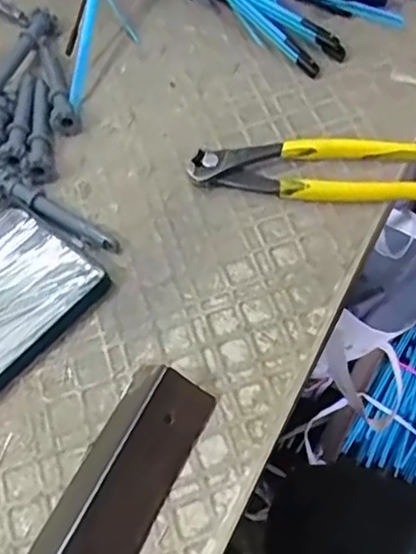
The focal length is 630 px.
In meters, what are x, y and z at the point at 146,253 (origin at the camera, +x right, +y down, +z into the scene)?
(-0.038, -0.014, 0.402)

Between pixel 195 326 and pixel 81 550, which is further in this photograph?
pixel 195 326

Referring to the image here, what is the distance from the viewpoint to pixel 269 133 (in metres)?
0.445

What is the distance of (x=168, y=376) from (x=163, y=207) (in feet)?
0.442

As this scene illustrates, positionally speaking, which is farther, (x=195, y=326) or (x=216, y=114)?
(x=216, y=114)

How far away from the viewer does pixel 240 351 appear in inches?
13.98

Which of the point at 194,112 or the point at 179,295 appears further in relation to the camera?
the point at 194,112

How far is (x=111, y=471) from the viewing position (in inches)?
12.38

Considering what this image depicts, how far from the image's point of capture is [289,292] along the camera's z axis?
371mm

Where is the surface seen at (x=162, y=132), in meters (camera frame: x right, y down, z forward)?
(-0.031, -0.102, 0.461)

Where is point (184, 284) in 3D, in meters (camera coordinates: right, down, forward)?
(-0.014, 0.006, 0.386)

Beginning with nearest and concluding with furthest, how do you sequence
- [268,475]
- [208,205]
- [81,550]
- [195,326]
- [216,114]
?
[81,550], [195,326], [208,205], [216,114], [268,475]

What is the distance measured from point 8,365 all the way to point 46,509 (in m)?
0.088

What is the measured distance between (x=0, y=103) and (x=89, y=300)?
0.179 metres

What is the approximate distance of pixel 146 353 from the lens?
0.363m

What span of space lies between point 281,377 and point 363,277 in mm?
715

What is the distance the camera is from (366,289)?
1061 mm

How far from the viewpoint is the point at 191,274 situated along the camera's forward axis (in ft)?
1.277

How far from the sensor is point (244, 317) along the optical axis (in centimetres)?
36.6

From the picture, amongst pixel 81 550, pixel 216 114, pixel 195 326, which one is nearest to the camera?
pixel 81 550

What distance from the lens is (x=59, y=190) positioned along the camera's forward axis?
0.443 metres

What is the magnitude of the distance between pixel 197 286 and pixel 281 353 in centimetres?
6.9

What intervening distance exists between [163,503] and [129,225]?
0.183 metres
